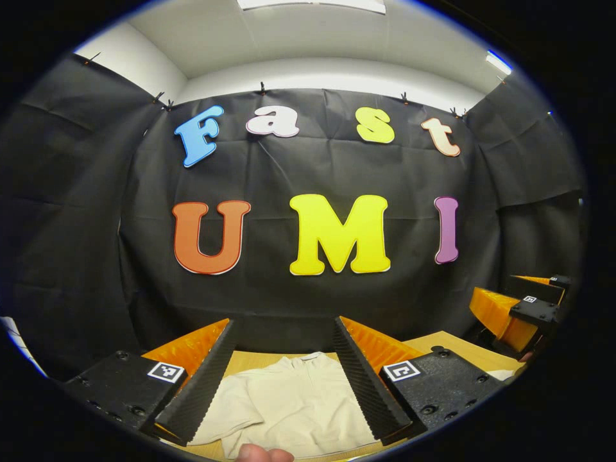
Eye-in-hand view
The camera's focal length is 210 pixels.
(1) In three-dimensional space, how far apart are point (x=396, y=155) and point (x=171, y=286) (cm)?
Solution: Roughly 103.2 centimetres.
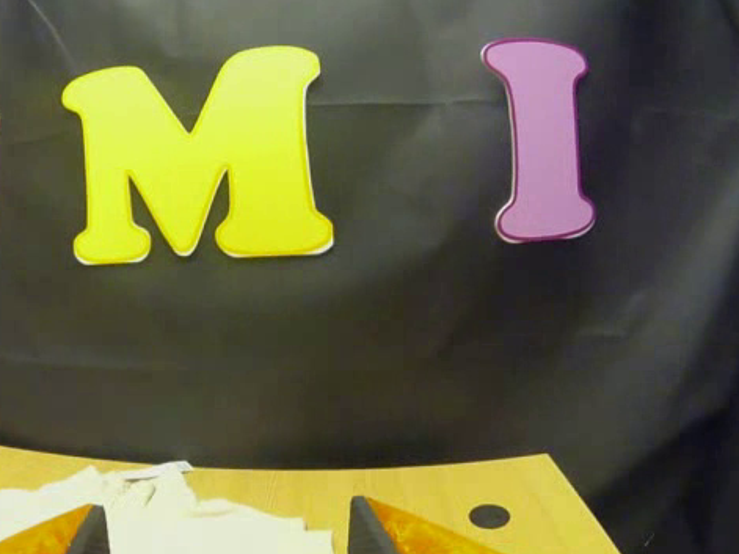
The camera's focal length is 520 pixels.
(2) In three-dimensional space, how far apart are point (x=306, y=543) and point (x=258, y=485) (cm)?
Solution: Roughly 16.2 centimetres.
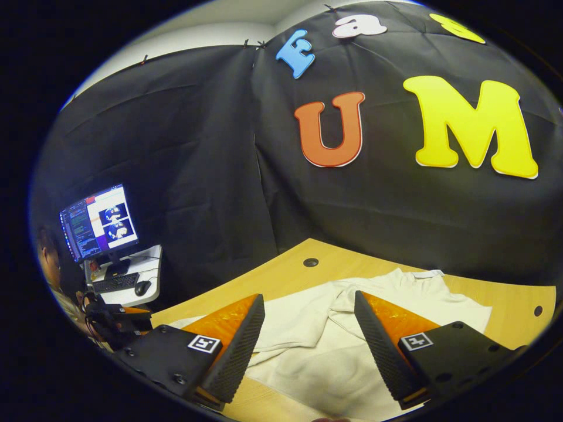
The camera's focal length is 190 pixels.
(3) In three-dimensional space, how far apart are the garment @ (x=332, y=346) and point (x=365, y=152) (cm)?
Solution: Roughly 60.3 centimetres.
